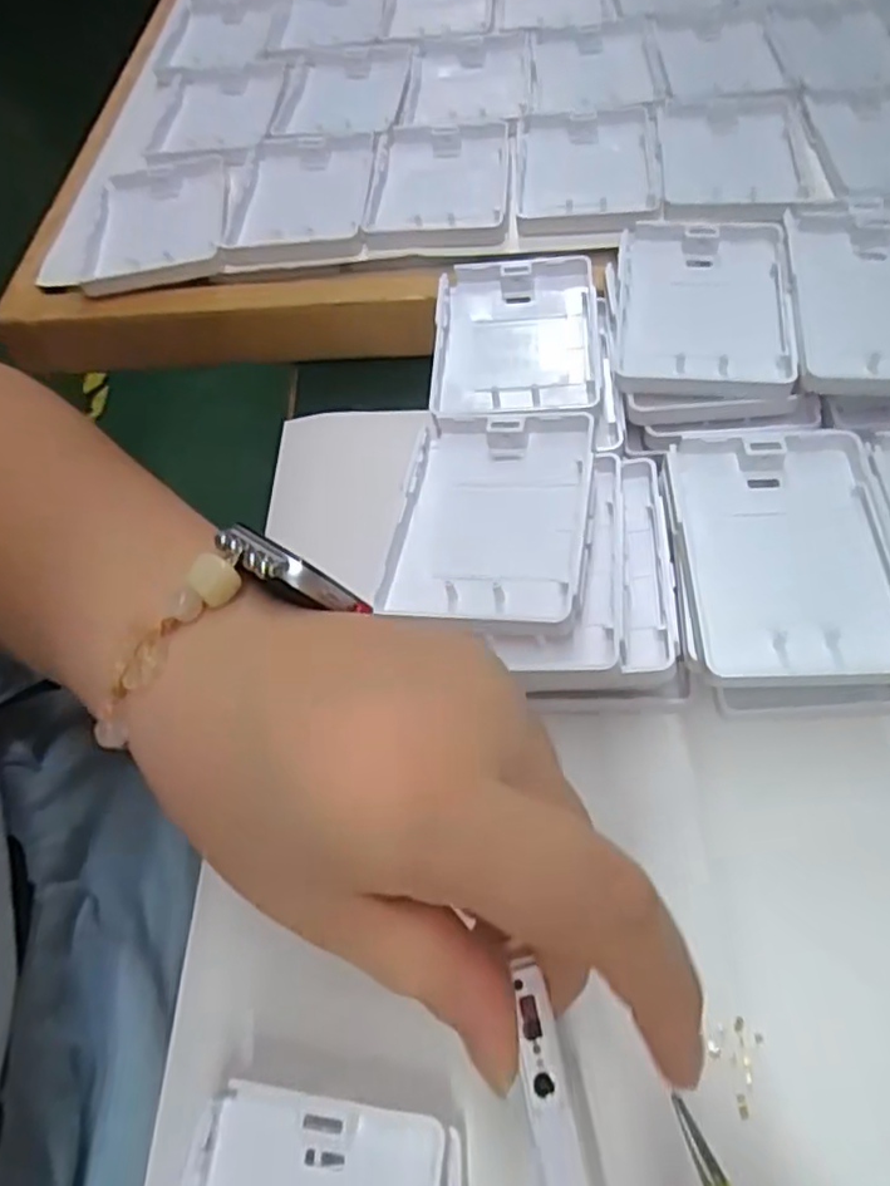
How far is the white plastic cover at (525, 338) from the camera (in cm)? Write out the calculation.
Endpoints: (435, 338), (599, 338)
Real size ≈ 6.8 cm
Size in pixels = 599 − 435 = 164 px
Focal length ≈ 770 px
Depth = focal length × real size / size in pixels = 770 × 6.8 / 164 = 31.9 cm
